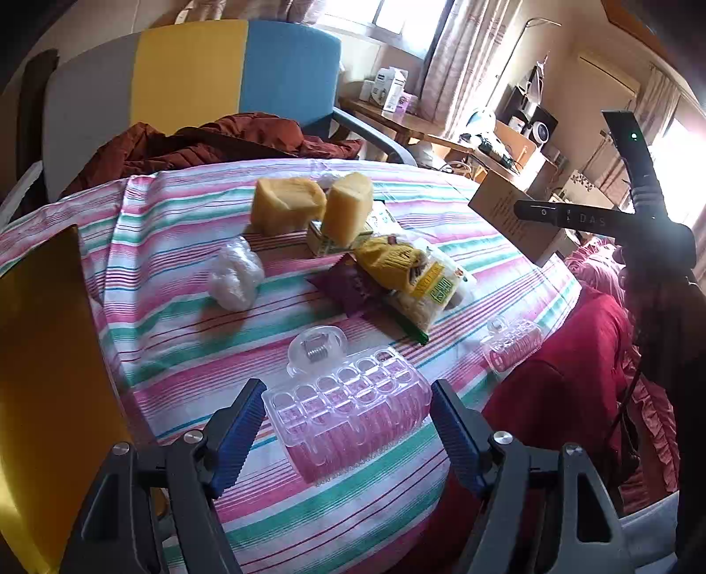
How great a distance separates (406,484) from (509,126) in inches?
99.89

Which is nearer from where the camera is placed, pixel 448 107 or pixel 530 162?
pixel 448 107

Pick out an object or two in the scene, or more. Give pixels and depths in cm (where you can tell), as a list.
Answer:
- yellow glove [388, 261]: 22.9 cm
- large gold box [44, 353]
- chair [190, 75]
- purple packet [349, 287]: 23.4 cm
- rust jacket [221, 137]: 40.7 cm
- noodle packet [437, 287]: 23.1 cm

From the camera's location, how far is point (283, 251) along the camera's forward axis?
0.27 meters

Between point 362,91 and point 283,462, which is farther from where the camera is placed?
point 362,91

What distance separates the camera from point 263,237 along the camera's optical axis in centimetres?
27.2

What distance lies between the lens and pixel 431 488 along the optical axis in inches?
6.15

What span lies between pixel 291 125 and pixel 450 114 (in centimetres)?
119.3

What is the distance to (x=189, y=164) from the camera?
1.265ft

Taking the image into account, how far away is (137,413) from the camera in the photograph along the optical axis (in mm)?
132

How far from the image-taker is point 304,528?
0.403 feet

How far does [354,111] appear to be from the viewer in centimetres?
102.6

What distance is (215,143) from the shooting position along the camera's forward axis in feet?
1.34

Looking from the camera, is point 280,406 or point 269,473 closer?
point 280,406

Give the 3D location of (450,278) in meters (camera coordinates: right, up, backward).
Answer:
(0.097, 0.028, -0.240)

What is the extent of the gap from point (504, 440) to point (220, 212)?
329mm

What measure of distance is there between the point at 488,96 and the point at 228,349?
7.311 feet

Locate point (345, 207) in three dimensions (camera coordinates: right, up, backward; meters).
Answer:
(-0.001, 0.087, -0.223)
